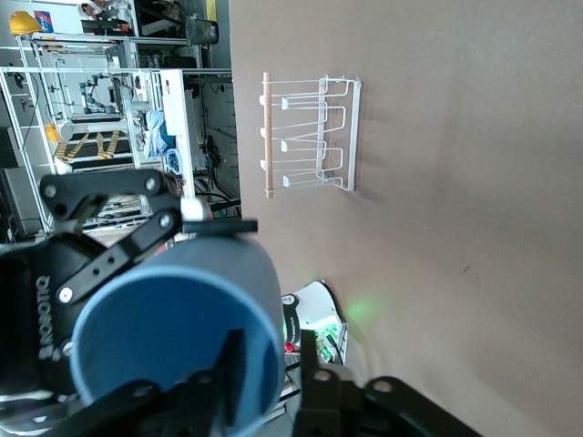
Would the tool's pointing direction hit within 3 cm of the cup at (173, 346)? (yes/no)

no

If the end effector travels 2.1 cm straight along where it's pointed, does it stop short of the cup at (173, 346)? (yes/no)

no

